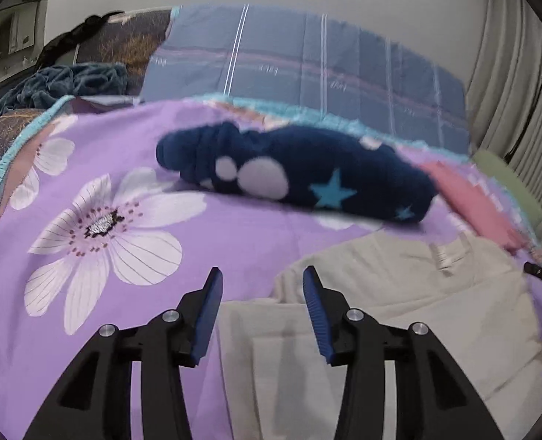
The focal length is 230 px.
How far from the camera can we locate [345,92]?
0.677 m

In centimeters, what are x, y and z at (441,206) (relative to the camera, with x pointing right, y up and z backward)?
(30.0, 2.3, -31.7)

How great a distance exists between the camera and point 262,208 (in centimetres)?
25.3

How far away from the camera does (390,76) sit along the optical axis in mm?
710

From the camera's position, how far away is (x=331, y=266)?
17.7 cm

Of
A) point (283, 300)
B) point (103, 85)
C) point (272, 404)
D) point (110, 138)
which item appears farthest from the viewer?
point (103, 85)

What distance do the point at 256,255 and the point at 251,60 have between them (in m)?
0.683

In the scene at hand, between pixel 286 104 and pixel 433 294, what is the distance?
637 mm

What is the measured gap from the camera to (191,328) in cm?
7.3

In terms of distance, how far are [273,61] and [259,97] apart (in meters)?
0.157

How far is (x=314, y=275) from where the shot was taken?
111mm

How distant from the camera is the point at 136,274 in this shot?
160mm

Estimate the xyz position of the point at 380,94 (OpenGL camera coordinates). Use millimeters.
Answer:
(429, 486, -713)

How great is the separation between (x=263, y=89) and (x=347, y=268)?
0.623m

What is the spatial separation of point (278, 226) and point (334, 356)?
0.168 meters

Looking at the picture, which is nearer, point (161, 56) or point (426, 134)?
point (161, 56)

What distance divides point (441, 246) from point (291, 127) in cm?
23.9

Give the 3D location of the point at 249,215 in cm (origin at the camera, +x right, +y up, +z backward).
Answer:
(-2.2, 0.5, -23.9)

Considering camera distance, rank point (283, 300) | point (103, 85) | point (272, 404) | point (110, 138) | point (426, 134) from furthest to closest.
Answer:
point (426, 134) → point (103, 85) → point (110, 138) → point (283, 300) → point (272, 404)

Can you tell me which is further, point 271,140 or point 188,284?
point 271,140

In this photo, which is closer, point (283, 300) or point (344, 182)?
point (283, 300)

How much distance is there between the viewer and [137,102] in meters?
0.384

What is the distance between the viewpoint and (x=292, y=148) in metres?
0.237
